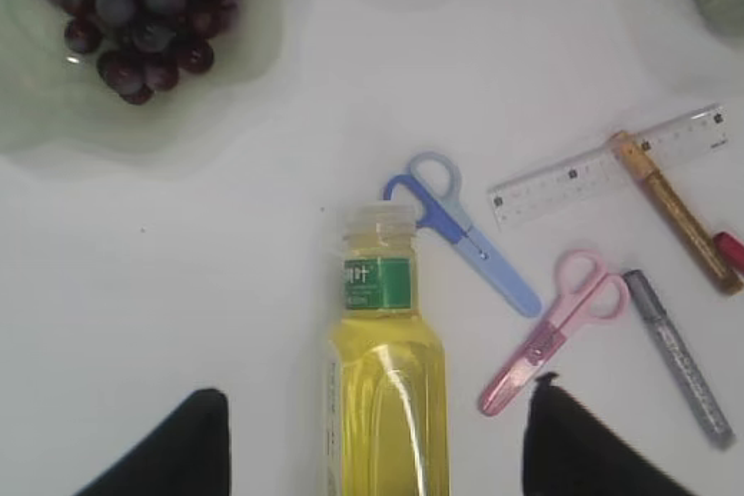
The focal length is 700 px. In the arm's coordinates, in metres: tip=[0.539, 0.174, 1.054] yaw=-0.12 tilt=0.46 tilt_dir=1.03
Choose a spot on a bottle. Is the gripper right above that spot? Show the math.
Bottle: pixel (385, 368)
Where the gripper would land: (269, 328)
Error right in the image ≈ 0.055 m
Error up in the image ≈ -0.016 m
Image right, in the arm's axes = (cos(yaw), sin(yaw)) = (cos(-0.12), sin(-0.12)) = (0.993, -0.120)
Image up, in the arm's axes = (-sin(yaw), cos(yaw)) = (0.120, 0.993)
Move = error right × image right + error up × image up = 0.055 × (0.993, -0.120) + (-0.016) × (0.120, 0.993) = (0.053, -0.022) m
Goal = tip + move = (0.539, 0.174) + (0.053, -0.022) = (0.592, 0.152) m
Length of the move = √(0.053² + (-0.022)²) = 0.057 m
Lined up (within 0.02 m)? 0.057 ≥ 0.02, so no
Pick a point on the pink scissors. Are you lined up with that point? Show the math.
Pink scissors: pixel (573, 310)
Where the gripper would land: (269, 328)
Error right in the image ≈ 0.188 m
Error up in the image ≈ 0.012 m
Image right, in the arm's axes = (cos(yaw), sin(yaw)) = (cos(-0.12), sin(-0.12)) = (0.993, -0.120)
Image up, in the arm's axes = (-sin(yaw), cos(yaw)) = (0.120, 0.993)
Move = error right × image right + error up × image up = 0.188 × (0.993, -0.120) + 0.012 × (0.120, 0.993) = (0.188, -0.011) m
Goal = tip + move = (0.539, 0.174) + (0.188, -0.011) = (0.727, 0.163) m
Length of the move = √(0.188² + (-0.011)²) = 0.188 m
Lined up (within 0.02 m)? 0.188 ≥ 0.02, so no
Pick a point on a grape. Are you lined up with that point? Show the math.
Grape: pixel (115, 5)
Where the gripper would land: (269, 328)
Error right in the image ≈ -0.079 m
Error up in the image ≈ 0.156 m
Image right, in the arm's axes = (cos(yaw), sin(yaw)) = (cos(-0.12), sin(-0.12)) = (0.993, -0.120)
Image up, in the arm's axes = (-sin(yaw), cos(yaw)) = (0.120, 0.993)
Move = error right × image right + error up × image up = -0.079 × (0.993, -0.120) + 0.156 × (0.120, 0.993) = (-0.060, 0.164) m
Goal = tip + move = (0.539, 0.174) + (-0.060, 0.164) = (0.479, 0.338) m
Length of the move = √((-0.060)² + 0.164²) = 0.175 m
Lined up (within 0.02 m)? 0.175 ≥ 0.02, so no
